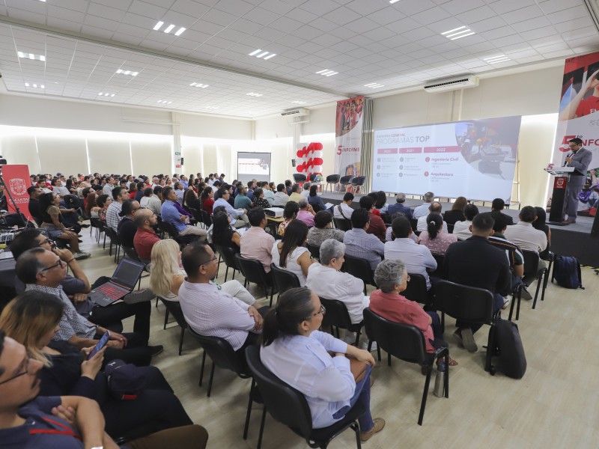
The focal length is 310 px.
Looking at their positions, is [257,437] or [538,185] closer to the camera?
[257,437]

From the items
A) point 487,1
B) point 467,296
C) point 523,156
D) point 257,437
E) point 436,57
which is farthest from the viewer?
point 523,156

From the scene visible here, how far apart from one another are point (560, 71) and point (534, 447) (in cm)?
947

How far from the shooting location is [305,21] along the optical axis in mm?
5609

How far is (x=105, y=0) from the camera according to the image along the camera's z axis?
4.90 meters

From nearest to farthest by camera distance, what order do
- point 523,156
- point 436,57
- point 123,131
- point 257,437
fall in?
1. point 257,437
2. point 436,57
3. point 523,156
4. point 123,131

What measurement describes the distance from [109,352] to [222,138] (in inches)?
655

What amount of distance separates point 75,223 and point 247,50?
523 centimetres

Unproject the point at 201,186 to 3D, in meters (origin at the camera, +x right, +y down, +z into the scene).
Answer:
(-2.75, -1.06, 8.62)

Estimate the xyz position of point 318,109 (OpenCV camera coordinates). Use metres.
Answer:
(0.89, -5.33, 14.30)

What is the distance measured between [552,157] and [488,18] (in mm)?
4373

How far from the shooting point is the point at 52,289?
1.96 metres

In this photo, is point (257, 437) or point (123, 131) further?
point (123, 131)

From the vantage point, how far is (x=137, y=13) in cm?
541

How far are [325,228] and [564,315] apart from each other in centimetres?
287

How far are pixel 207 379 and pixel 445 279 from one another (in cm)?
235

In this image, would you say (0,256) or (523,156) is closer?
(0,256)

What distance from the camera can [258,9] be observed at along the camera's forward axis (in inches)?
205

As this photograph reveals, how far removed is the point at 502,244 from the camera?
307 centimetres

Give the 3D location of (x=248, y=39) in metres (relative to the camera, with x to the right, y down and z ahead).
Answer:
(-1.08, -3.92, 6.52)

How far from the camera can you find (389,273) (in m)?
1.99

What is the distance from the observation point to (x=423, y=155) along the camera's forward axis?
10023 millimetres

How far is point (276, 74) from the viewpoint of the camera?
916 cm
